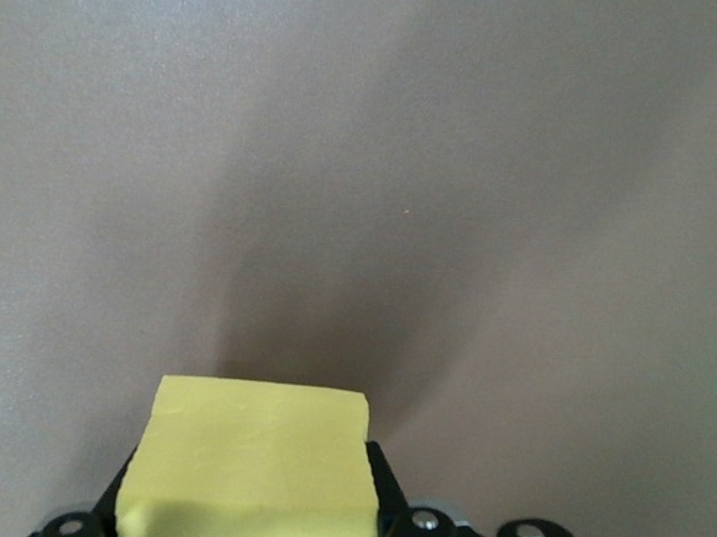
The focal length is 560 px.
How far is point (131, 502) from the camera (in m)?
0.112
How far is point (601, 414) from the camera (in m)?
0.227
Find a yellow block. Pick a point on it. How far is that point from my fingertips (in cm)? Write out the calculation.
Where the fingertips would meet: pixel (258, 465), depth ≈ 16.4 cm
Yellow block: pixel (245, 504), depth ≈ 11.1 cm
Forward = object depth - fingertip depth = 11.1 - 16.4 = -5.3 cm
Right of the fingertips ≈ 0.1 cm
Down from the fingertips ≈ -1.1 cm
Total distance = √(forward² + right² + down²) = √((-5.3)² + 0.1² + (-1.1)²) = 5.4 cm
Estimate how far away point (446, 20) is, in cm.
18.6
